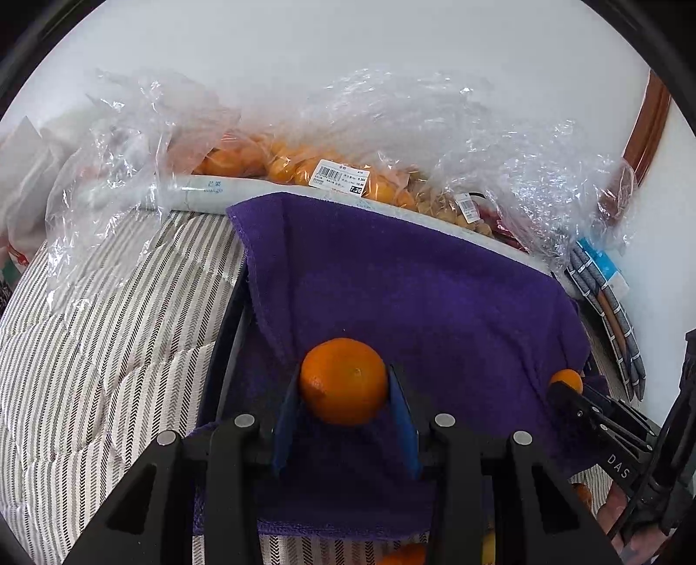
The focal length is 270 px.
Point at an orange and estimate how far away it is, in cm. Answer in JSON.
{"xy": [344, 387], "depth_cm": 9.9}
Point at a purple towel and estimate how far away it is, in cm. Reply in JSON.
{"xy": [479, 330], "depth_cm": 20.0}
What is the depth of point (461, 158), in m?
0.278
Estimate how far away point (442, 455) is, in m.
0.062
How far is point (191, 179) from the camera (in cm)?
18.7
